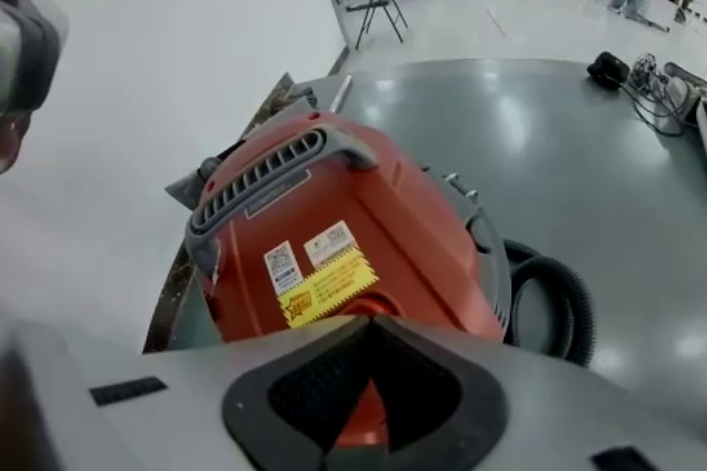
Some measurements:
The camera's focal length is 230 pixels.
Q1. How wide is the yellow sticker where the fingers would close on it? Tell me briefly.
A1. Around 2.6 centimeters, I'd say.

Q2. Say the depth of the yellow sticker. Tell me briefly.
A2. About 13.5 centimeters from the camera.

